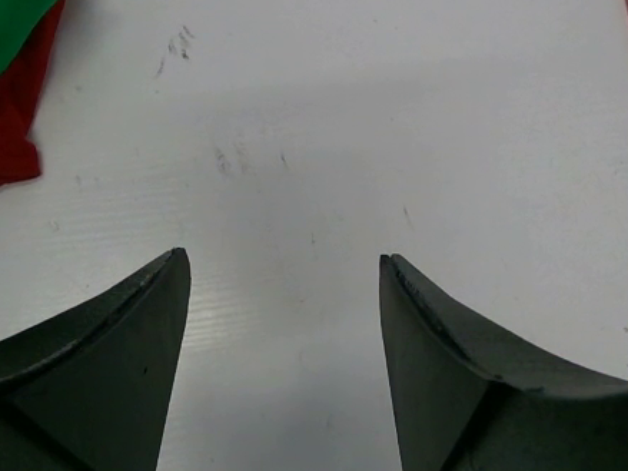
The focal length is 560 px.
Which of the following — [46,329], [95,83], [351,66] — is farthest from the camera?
[351,66]

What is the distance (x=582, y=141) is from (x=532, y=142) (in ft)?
0.131

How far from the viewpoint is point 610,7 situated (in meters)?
0.431

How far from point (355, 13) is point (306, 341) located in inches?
9.02

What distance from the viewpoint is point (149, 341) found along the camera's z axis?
113 mm

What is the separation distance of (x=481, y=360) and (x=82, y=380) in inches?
2.24

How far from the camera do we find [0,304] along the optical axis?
30.9 cm

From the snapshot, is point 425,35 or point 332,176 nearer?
point 332,176

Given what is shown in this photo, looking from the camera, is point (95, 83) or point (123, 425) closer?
point (123, 425)

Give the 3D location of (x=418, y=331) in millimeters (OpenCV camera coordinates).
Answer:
(18, 17, 100)

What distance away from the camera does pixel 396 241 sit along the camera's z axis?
357 mm

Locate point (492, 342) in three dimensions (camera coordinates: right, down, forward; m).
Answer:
(0.028, 0.016, 0.088)

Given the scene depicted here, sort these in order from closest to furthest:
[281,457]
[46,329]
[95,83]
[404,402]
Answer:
[46,329] → [404,402] → [281,457] → [95,83]

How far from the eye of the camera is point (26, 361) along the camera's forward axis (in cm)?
7.7

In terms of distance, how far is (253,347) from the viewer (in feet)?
1.075

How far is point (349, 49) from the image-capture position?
382 mm

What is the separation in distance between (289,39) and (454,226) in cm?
16.8

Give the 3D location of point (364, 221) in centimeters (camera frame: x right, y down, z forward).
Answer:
(3.2, -0.9, 35.6)

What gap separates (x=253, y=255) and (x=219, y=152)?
6.9 cm

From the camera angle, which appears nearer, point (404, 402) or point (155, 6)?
point (404, 402)

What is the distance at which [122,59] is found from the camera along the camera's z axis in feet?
1.155

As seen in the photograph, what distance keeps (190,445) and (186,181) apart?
15.1 centimetres

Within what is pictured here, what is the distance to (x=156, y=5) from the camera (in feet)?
1.195
